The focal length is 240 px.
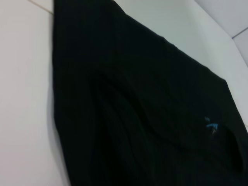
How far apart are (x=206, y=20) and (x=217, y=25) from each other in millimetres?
96

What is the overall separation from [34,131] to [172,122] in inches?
8.36

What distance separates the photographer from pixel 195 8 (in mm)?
877

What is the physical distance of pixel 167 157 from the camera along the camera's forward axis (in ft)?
0.979

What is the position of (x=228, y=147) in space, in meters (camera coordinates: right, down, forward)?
(0.198, 0.099, 0.439)

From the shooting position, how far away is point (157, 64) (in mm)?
416

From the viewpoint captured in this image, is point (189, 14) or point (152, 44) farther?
point (189, 14)

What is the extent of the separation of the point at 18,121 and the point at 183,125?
255mm

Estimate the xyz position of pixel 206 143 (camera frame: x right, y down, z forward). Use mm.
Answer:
(137, 80, 385)

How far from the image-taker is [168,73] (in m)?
0.428

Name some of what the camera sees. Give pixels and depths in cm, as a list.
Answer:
- shirt (147, 109): 32.0 cm

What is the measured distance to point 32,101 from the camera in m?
0.209

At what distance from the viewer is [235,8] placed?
94.8cm

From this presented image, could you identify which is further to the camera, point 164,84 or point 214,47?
point 214,47

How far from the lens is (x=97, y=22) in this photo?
0.350 meters

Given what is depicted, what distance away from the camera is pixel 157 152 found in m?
0.288

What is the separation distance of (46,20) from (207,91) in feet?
1.231
